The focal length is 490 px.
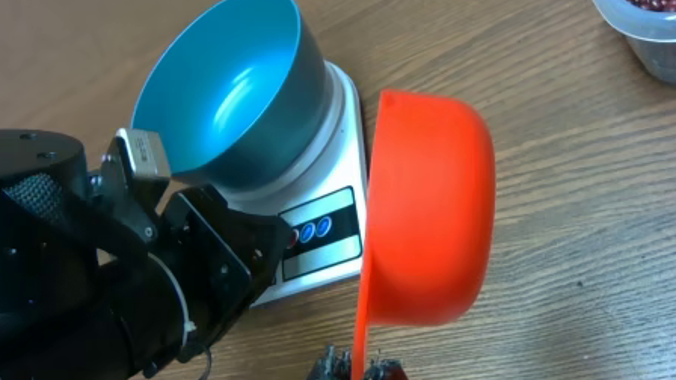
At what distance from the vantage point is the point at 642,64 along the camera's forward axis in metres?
0.301

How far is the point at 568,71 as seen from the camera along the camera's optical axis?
1.075 ft

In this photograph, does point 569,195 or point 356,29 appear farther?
point 356,29

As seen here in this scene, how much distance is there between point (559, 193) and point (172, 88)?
0.322 meters

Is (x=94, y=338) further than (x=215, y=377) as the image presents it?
No

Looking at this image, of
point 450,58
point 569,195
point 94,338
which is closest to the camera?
point 94,338

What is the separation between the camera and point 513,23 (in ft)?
1.227

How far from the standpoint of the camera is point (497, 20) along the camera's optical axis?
1.264ft

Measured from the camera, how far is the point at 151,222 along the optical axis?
0.919 ft

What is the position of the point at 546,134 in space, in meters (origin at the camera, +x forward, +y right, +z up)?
(0.315, 0.138, 0.036)

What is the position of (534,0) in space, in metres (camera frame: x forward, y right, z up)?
(0.373, 0.153, 0.147)

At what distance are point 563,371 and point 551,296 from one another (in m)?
0.041

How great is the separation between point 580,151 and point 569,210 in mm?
41

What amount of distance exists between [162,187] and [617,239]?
0.879 ft

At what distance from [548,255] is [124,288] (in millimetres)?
227

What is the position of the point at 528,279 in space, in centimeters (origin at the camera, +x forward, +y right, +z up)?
(27.8, 11.2, -5.3)

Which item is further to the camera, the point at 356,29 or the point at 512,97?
the point at 356,29

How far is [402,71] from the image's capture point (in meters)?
0.416

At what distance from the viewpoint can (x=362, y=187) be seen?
353 millimetres

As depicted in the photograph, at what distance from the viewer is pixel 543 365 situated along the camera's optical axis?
253 mm

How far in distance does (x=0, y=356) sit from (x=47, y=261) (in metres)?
0.043

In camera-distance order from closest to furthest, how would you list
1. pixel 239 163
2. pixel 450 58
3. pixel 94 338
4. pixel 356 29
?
pixel 94 338
pixel 239 163
pixel 450 58
pixel 356 29

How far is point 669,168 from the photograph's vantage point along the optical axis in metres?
0.263
